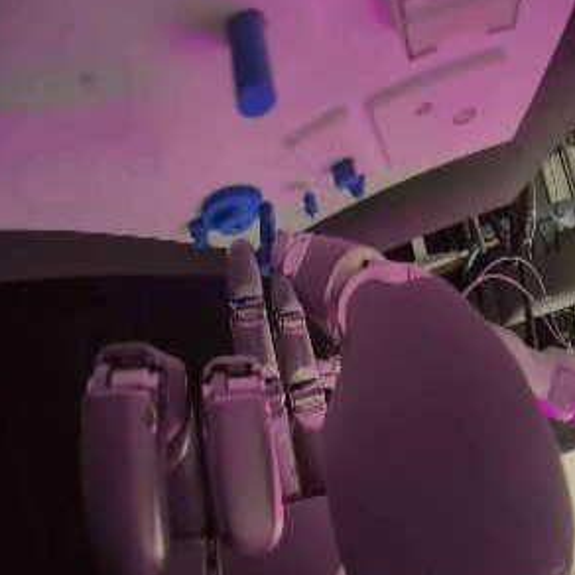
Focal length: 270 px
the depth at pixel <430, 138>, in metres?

0.224 metres

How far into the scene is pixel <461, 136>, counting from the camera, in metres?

0.225 metres

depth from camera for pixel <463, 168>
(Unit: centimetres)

30.4 centimetres

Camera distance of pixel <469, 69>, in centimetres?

13.9 centimetres

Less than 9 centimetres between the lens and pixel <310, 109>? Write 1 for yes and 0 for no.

0

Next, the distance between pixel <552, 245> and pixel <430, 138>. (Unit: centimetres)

149.4 centimetres

